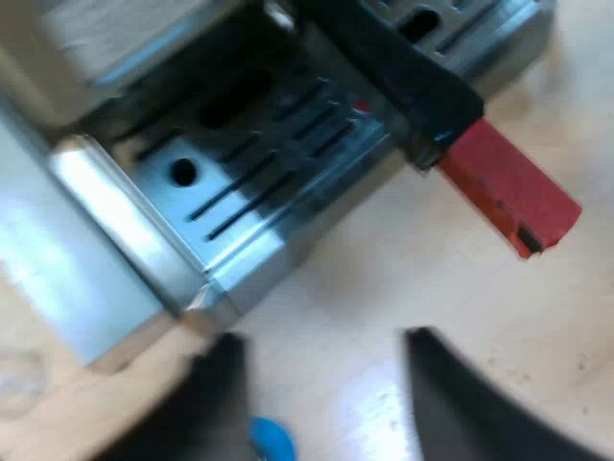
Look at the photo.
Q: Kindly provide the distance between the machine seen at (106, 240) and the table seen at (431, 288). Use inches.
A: It comes to 8.0 inches.
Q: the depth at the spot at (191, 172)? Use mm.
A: The camera is 337 millimeters from the spot at (191, 172).
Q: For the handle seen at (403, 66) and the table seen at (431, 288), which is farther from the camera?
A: the table
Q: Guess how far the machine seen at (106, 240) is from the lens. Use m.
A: The machine seen at (106, 240) sits about 0.326 meters away.
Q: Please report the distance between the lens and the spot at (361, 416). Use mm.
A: Around 355 millimeters.
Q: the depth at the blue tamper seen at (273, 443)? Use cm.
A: The blue tamper seen at (273, 443) sits about 33.3 centimeters away.
